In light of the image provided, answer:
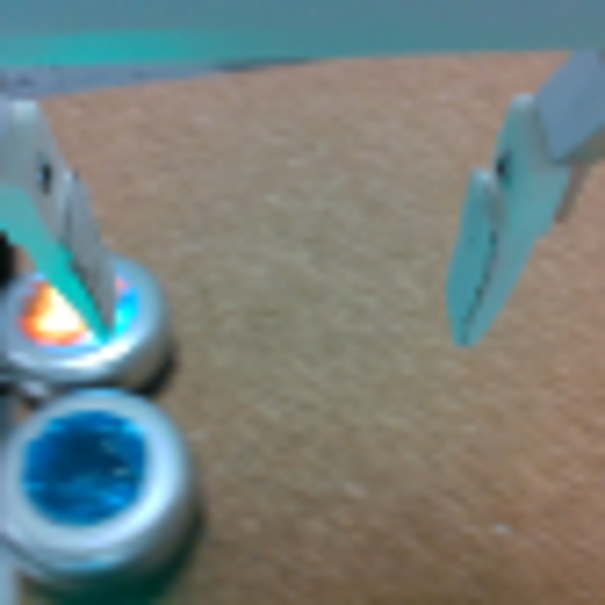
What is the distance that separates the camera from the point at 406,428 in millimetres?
307

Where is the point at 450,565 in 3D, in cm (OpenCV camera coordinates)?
(5.0, 9.4, 27.3)

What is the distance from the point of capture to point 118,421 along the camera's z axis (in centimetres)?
27.3

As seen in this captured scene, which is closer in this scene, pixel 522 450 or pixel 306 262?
pixel 522 450

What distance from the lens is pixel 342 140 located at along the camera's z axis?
419 mm

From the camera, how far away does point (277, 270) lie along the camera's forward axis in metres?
0.36

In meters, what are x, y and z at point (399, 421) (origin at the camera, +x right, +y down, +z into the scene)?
(0.037, 0.048, 0.310)

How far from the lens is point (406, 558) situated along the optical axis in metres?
0.27

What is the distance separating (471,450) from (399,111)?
21.5 centimetres

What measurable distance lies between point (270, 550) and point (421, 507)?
0.06 metres

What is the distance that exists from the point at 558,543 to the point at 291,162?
233 millimetres

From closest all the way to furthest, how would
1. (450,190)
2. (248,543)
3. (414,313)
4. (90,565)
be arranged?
1. (90,565)
2. (248,543)
3. (414,313)
4. (450,190)

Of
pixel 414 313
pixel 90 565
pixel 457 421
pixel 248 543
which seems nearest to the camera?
pixel 90 565

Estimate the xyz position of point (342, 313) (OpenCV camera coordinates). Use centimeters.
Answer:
(1.5, 0.4, 34.5)

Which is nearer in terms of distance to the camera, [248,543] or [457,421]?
[248,543]

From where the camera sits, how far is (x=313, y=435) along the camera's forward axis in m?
0.30

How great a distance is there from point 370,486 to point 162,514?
8.1 cm

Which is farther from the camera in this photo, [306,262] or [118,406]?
[306,262]

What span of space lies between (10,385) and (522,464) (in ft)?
0.67

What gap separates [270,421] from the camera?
310 mm

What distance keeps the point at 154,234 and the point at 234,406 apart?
110 millimetres

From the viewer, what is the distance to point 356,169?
40.5 centimetres

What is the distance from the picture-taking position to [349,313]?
345mm
